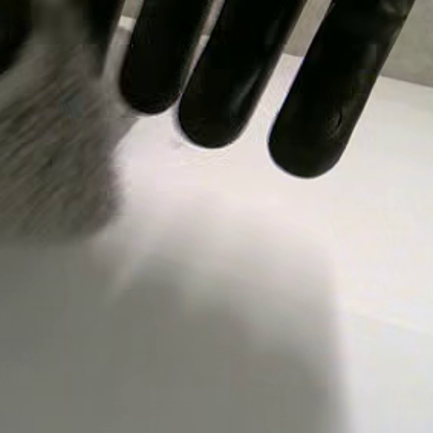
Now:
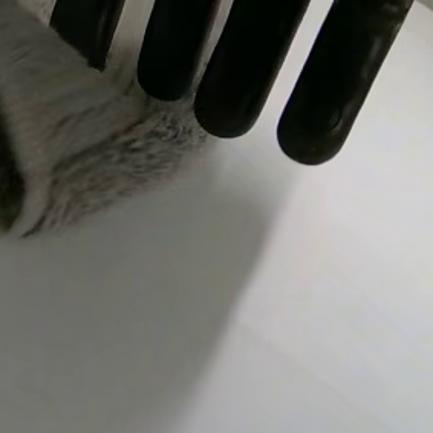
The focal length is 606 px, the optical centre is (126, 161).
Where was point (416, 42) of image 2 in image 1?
[413, 111]
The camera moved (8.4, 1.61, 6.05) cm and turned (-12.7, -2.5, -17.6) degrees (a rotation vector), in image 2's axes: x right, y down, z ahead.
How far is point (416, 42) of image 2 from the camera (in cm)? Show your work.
Same point in image 1: (413, 111)
Lens distortion: small
With the camera's turn undone = (413, 111) rotated by (12.7, 2.5, 17.6) degrees = (477, 71)
Parallax in x = 477 - 416 = 61 px
Pixels from centre = 477 - 126 = 351 px
Depth = (focal length · move right - pixels from centre · move ahead) / parallax = (606 · 8.4 - 351 · 6.05) / 61 = (5090.4 - 2123.55) / 61 = 2966.85 / 61 = 48.6 cm
